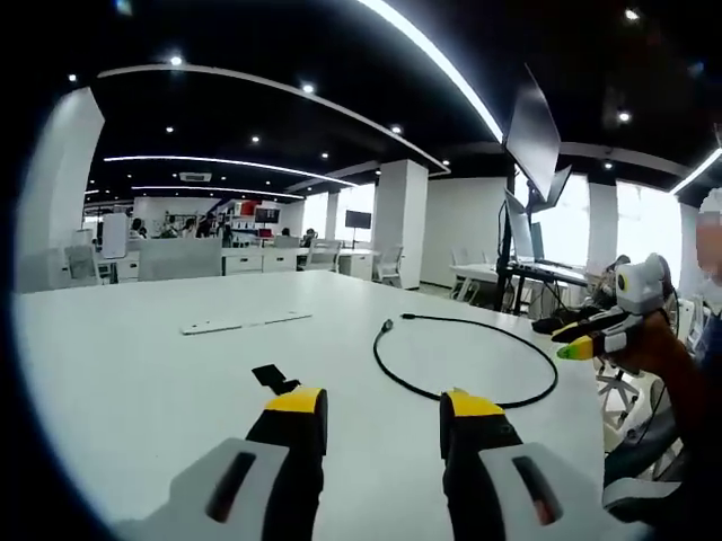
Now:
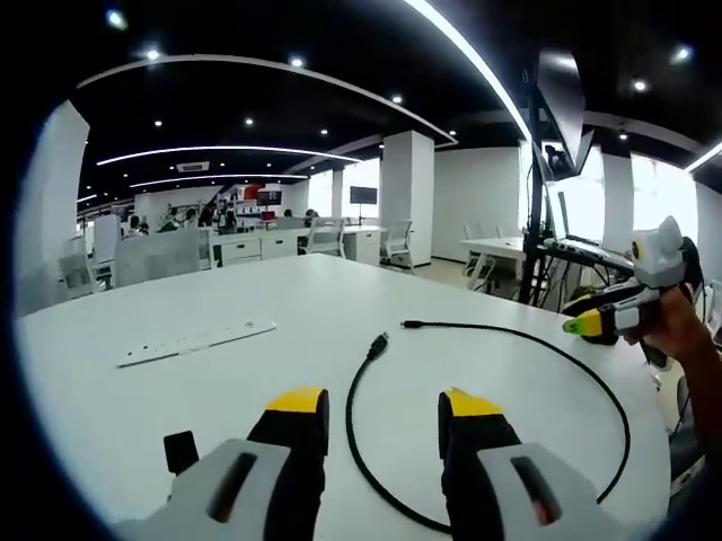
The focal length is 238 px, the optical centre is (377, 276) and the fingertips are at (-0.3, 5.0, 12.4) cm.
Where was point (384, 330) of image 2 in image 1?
[388, 318]
